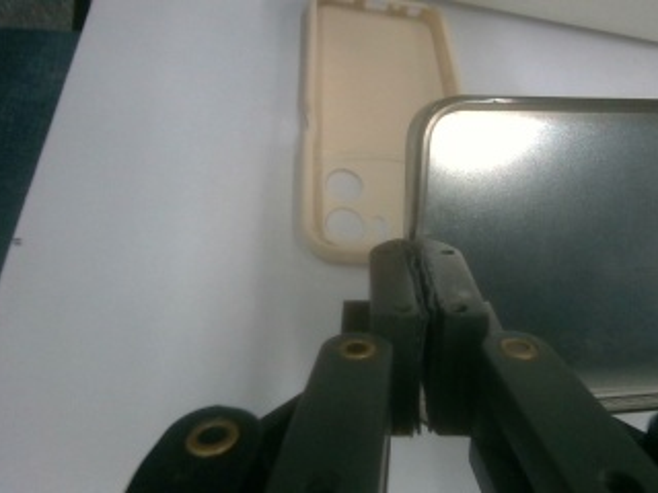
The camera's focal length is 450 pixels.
Question: Under 0.33 meters from the camera, the beige case at <367, 134>? Write 1 for yes and 0 for no.
Answer: 1

Question: So how far is the beige case at <367, 134> from the point at <325, 190>? Reply in plain English.
Answer: Best guess: 0.04 meters.

Question: Determine whether the point at <508, 126> is positioned at a distance of less than 0.069 meters from the camera. Write 1 for yes and 0 for no.
Answer: 0

Question: Could you tell me how far apart the point at <249, 243> and the point at <508, 126> really are? Reply in plain English.
Answer: Straight line: 0.12 meters.

Question: which of the point at <556, 83> and the point at <325, 190> does the camera see from farther away
Reply in plain English.
Answer: The point at <556, 83> is more distant.

Question: How far away does the point at <245, 173> sit from the point where this was shot? Reply in plain English.
Answer: About 0.20 meters.

Question: Give me the difference in range between the point at <449, 91> and the point at <249, 243>, the first being farther. Reply in plain English.
Answer: My estimate is 0.05 meters.

